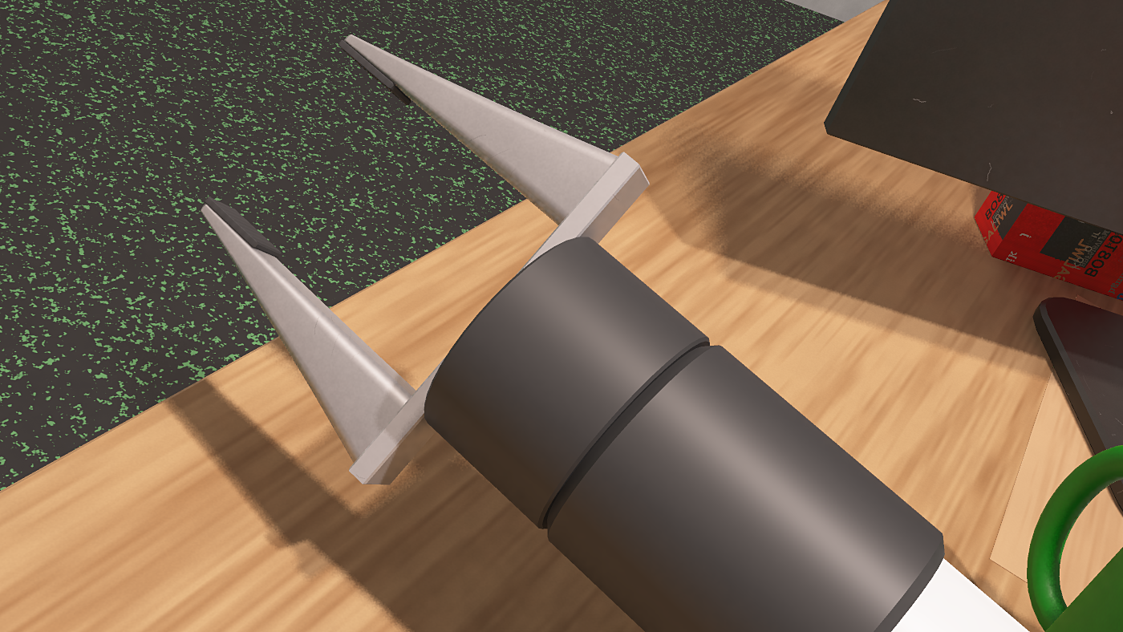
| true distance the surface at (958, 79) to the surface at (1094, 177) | 7 cm |
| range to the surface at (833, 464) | 27 cm |
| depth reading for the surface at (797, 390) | 48 cm |
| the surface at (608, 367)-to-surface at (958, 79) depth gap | 17 cm |
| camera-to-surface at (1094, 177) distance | 47 cm |
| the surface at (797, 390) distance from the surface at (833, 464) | 21 cm |
